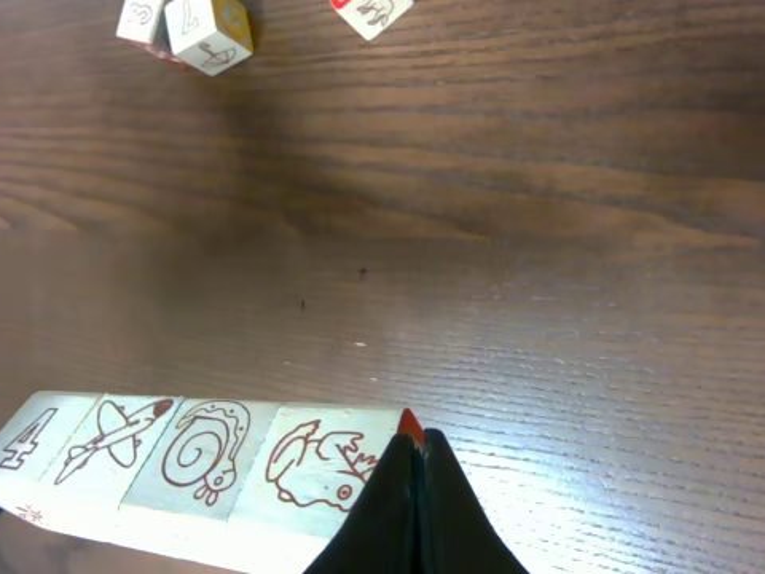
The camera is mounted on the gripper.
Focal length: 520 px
How do I reposition the tool tip sideways and up or down so it's aimed at the block @ x=207, y=23?
(A) 98 millimeters to the left, 83 millimeters up
(B) 98 millimeters to the right, 83 millimeters up
(C) 98 millimeters to the right, 83 millimeters down
(D) 98 millimeters to the left, 83 millimeters down

A

How far is the block @ x=207, y=23 in front of your fingers, counting only the direction they point?
(A) 212 millimeters
(B) 337 millimeters
(C) 133 millimeters

A

